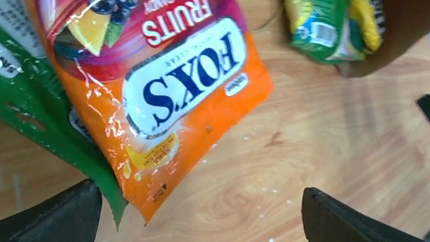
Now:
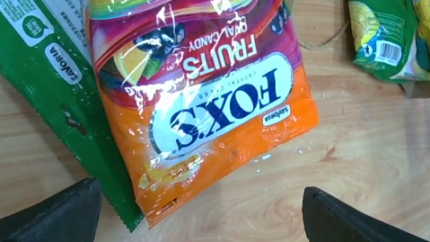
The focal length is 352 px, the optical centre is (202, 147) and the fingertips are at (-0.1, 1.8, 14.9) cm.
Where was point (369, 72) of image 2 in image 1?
[306, 54]
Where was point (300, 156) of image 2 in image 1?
[246, 143]
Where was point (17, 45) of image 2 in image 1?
out of view
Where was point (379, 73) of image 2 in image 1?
[316, 54]
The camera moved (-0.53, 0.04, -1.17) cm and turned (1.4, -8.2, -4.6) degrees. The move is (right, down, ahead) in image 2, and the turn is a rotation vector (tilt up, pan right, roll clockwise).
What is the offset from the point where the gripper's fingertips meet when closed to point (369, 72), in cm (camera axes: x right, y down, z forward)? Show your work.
Same point in image 1: (306, 54)
Lens distortion: small
Corrected for the turn = (306, 54) rotated by (-1.4, 8.2, 4.6) degrees = (370, 69)
Parallax in y = 69 − 72 = -3 px, too small to triangulate
Estimated depth ≈ 33.2 cm
Right of the camera ≈ 15.9 cm
Down from the camera ≈ -7.1 cm
From the fingertips = (right, down, depth) − fingertips = (15.9, -7.1, 33.2) − (-0.1, 1.8, 14.9) = (16.0, -8.9, 18.3) cm
Between the fingers? no
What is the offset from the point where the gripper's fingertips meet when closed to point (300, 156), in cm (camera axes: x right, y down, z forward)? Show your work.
Same point in image 1: (246, 143)
Lens distortion: small
Corrected for the turn = (246, 143) rotated by (-1.4, 8.2, 4.6) degrees = (298, 157)
Parallax in x = 298 − 300 = -2 px, too small to triangulate
Estimated depth ≈ 28.3 cm
Right of the camera = (x − centre x) × depth ÷ focal length = (300 − 202) × 28.3 ÷ 352 = 7.9 cm
Down from the camera = (y − centre y) × depth ÷ focal length = (156 − 147) × 28.3 ÷ 352 = 0.7 cm
From the fingertips = (right, down, depth) − fingertips = (7.9, 0.7, 28.3) − (-0.1, 1.8, 14.9) = (8.0, -1.1, 13.4) cm
Between the fingers? no
